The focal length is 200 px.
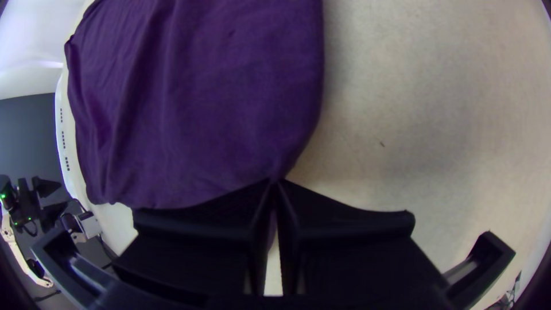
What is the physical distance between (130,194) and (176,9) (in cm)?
20.2

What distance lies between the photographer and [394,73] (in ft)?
0.301

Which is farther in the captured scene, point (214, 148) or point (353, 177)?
point (214, 148)

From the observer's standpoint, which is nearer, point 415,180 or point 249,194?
point 249,194

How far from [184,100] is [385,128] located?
132 millimetres

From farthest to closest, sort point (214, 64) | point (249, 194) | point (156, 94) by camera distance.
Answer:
point (156, 94) > point (214, 64) > point (249, 194)

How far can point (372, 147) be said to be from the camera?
4.00 inches

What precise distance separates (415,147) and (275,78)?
0.090m

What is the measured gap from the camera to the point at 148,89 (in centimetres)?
14.8

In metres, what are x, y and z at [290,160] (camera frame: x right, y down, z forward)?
(0.008, 0.017, 0.112)

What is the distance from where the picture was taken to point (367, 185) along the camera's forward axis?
0.105 m

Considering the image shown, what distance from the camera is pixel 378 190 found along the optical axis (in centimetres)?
10.3

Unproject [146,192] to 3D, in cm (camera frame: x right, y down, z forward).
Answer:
(-13.6, 6.4, 16.7)

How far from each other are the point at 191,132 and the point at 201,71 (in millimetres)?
43

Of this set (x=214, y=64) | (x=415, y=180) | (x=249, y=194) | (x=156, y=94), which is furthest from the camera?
(x=156, y=94)

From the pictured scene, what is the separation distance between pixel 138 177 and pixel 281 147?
16.3cm

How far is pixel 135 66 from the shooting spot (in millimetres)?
140

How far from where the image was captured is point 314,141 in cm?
11.1

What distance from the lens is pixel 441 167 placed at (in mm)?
87

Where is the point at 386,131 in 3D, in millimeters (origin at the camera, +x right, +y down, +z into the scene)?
(62, 0, 98)

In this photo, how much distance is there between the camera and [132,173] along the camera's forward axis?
16.7 centimetres

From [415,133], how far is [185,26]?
6.68 inches
